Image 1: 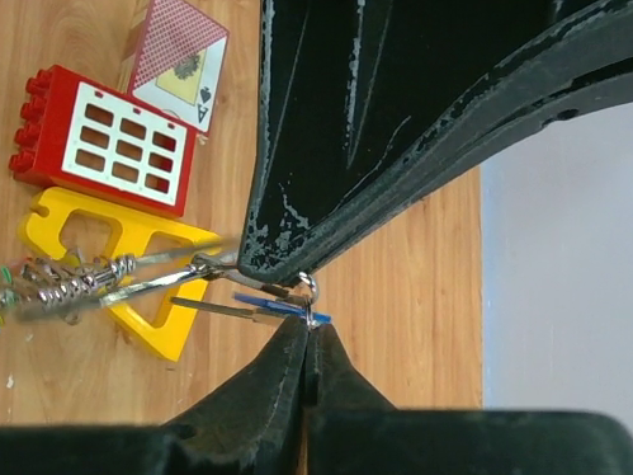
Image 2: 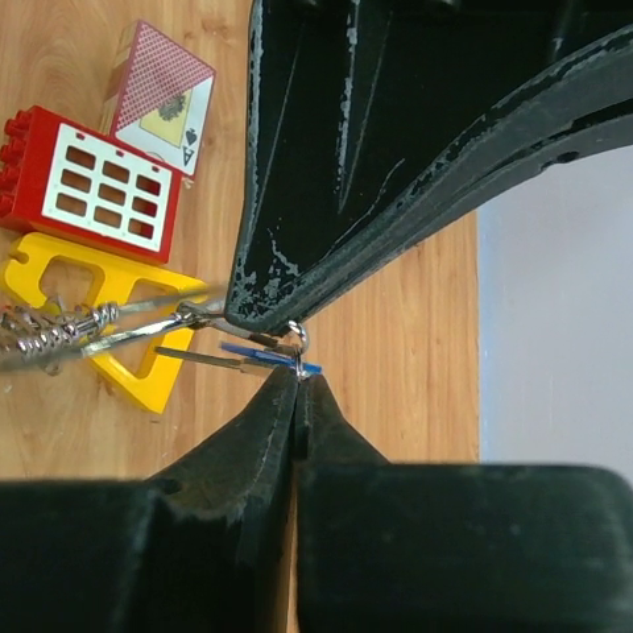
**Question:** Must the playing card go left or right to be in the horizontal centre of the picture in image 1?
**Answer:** right

